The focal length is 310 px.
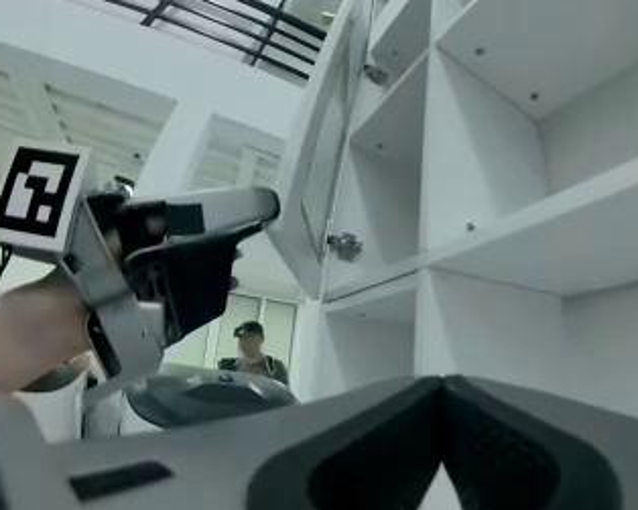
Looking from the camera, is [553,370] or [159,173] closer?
[553,370]

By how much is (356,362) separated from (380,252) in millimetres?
202

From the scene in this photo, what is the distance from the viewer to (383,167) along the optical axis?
620 mm

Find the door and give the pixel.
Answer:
(334, 114)

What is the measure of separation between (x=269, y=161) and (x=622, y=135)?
217.6cm

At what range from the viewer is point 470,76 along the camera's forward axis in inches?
14.11

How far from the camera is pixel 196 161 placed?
71.19 inches

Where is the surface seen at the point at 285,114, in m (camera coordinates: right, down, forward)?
(-0.252, -0.881, 1.930)

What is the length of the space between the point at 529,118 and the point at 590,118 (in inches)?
4.20

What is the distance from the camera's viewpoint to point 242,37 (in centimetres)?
225.6

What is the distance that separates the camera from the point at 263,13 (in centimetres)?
233.6

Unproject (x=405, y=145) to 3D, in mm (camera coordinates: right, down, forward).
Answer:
(163, -221, 574)

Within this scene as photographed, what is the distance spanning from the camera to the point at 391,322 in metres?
0.514

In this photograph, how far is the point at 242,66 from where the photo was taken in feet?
6.178

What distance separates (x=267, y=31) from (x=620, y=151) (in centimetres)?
282.5

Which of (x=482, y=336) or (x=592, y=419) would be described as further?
(x=482, y=336)

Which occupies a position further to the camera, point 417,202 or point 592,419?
point 417,202

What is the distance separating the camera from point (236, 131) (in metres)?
1.926
